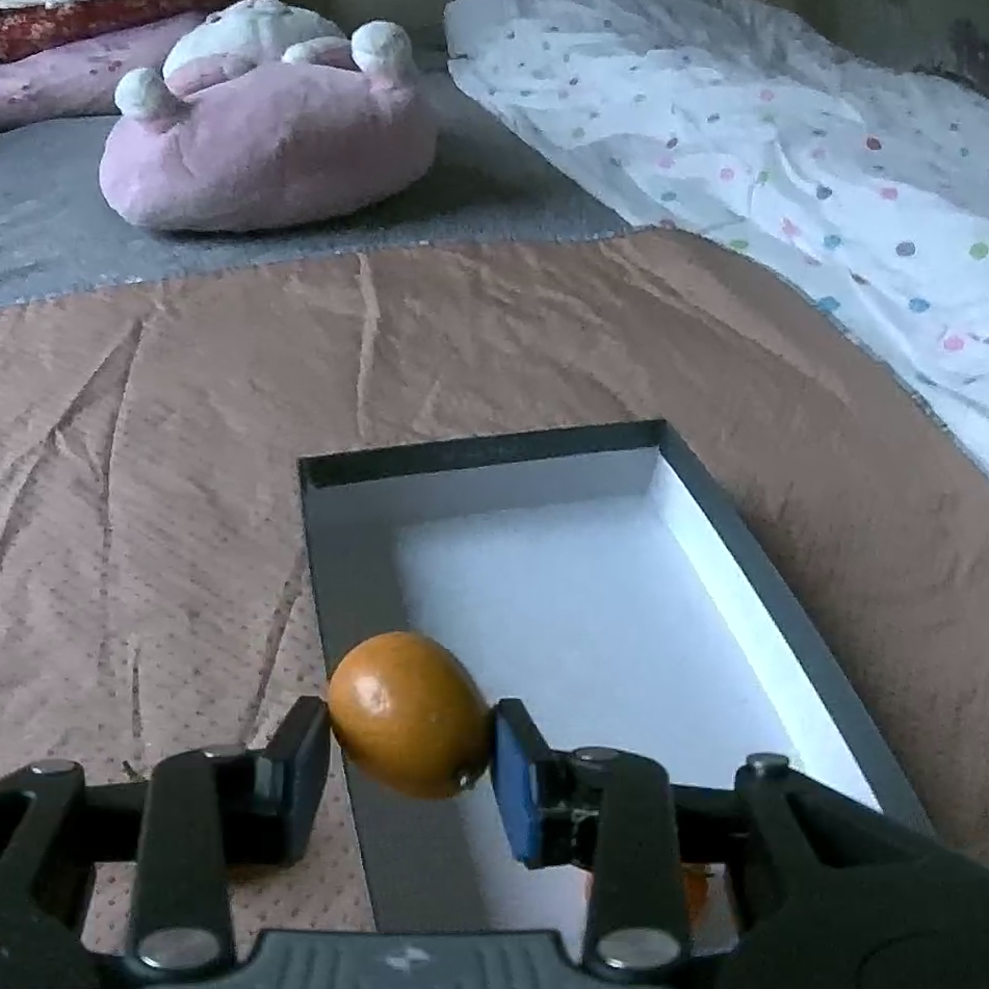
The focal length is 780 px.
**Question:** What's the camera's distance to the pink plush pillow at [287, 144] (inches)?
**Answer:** I'd estimate 22.1 in.

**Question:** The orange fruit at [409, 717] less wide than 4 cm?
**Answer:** yes

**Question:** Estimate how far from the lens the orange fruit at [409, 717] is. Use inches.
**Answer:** The orange fruit at [409, 717] sits about 5.5 in away.

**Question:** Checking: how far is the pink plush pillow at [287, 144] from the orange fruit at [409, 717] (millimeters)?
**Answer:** Estimated: 554 mm.

